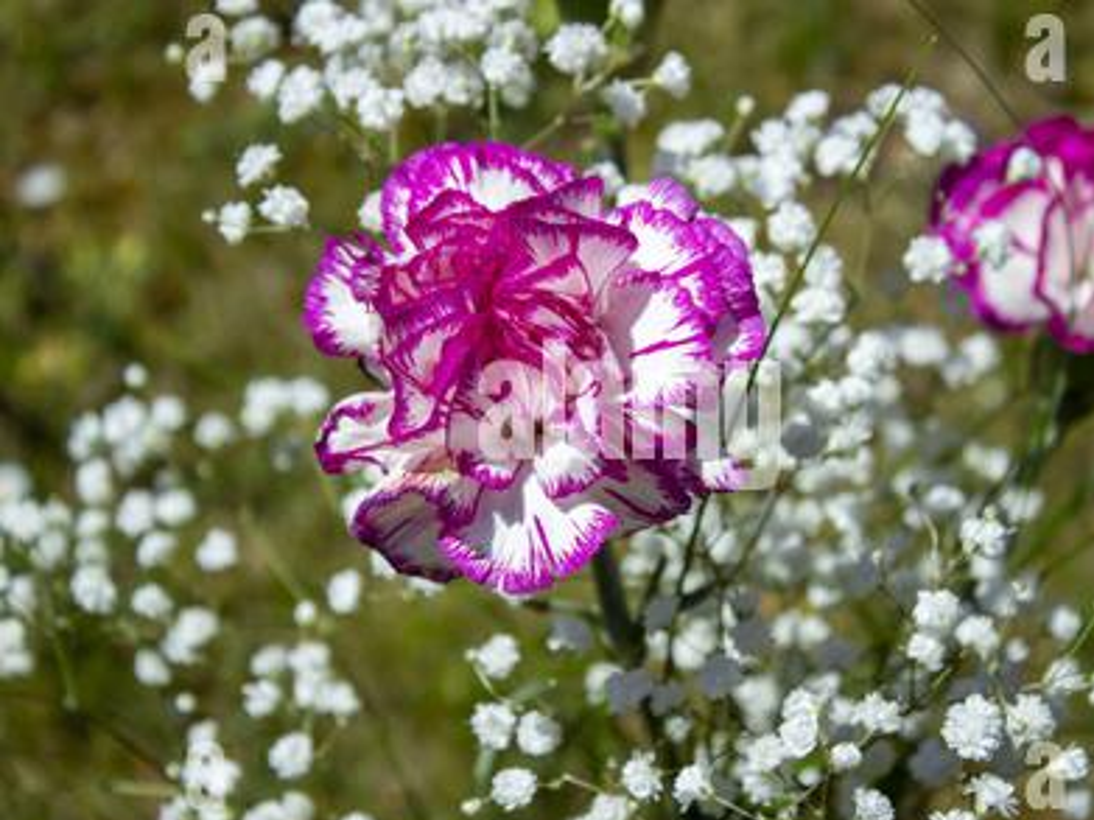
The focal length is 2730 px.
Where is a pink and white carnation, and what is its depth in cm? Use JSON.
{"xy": [530, 362], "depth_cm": 38.0}
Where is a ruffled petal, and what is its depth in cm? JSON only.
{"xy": [465, 177], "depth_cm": 39.3}
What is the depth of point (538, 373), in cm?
38.1
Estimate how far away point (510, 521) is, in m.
0.384
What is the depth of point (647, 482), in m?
0.383
